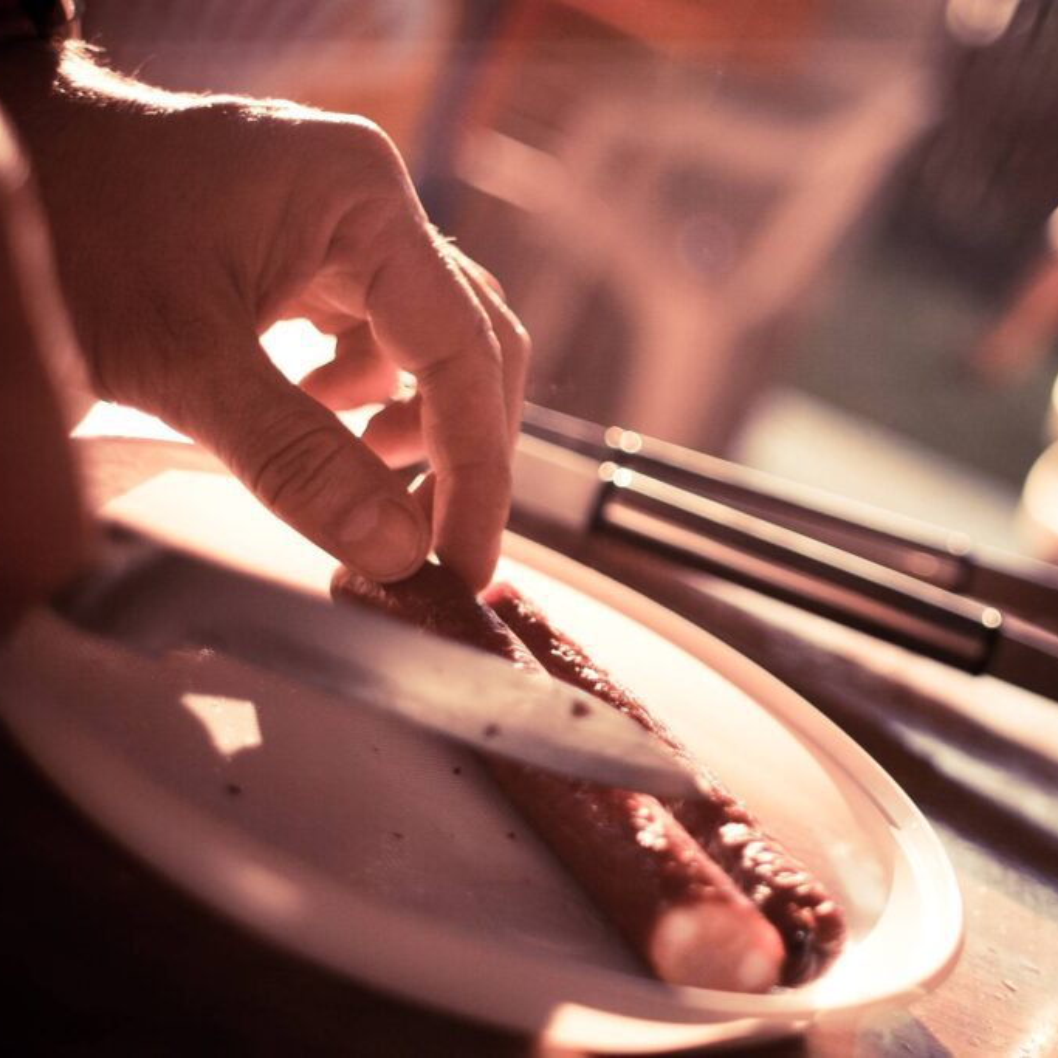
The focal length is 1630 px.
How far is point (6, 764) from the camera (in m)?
0.342
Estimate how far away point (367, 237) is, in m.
0.450
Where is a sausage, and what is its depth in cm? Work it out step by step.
Location: (603, 820)
Edge pixels: (347, 570), (750, 989)
Size in the image = sqrt((750 - 347)^2 + (989 - 570)^2) = 581 px
Actual size ≈ 13.0 cm
Distance from the camera = focal length * actual size / size in the image = 1630 * 13.0 / 581 = 36.5 cm
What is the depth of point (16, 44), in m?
0.458
